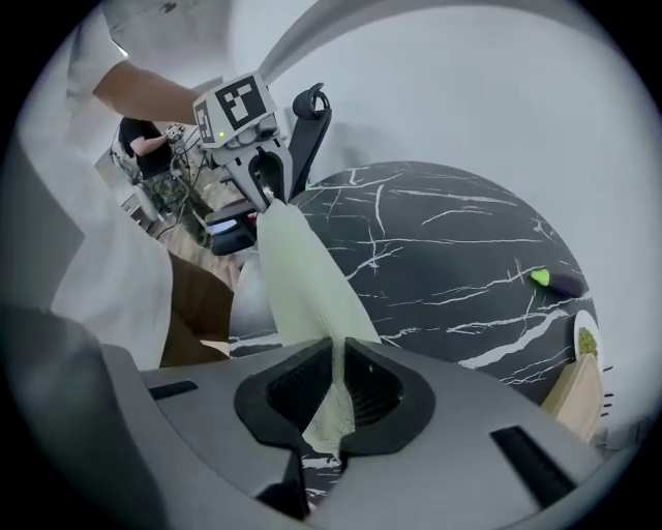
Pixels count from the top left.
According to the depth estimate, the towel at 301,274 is 144 millimeters from the camera.
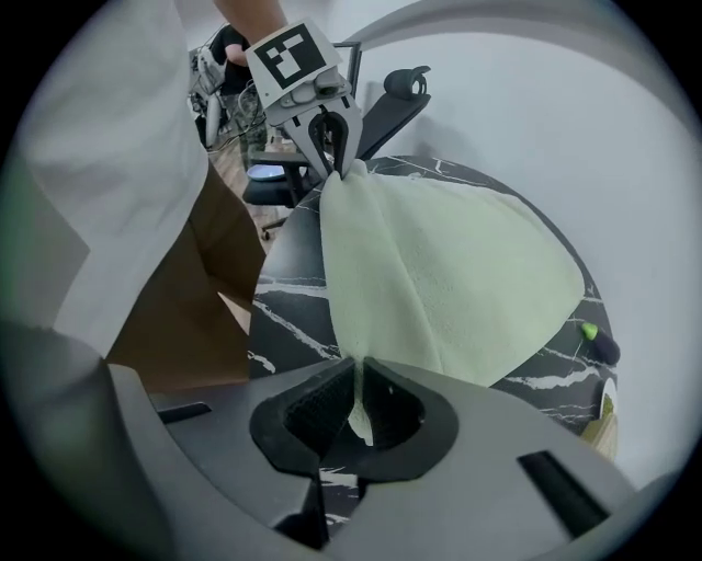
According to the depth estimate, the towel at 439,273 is 151 millimeters from the camera.
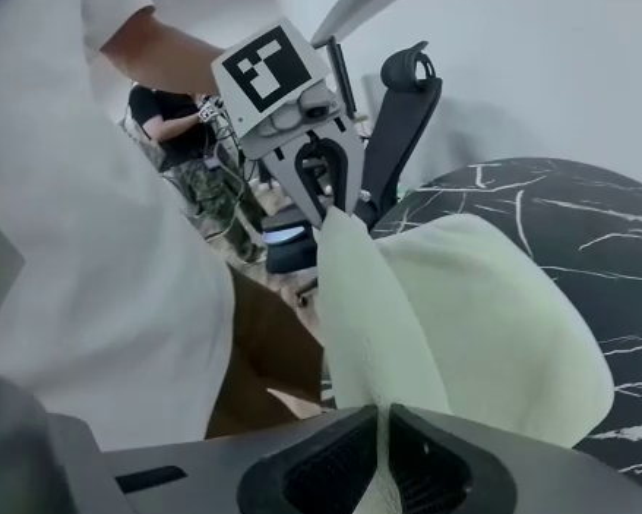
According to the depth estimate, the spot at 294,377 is 430 millimeters from the camera.
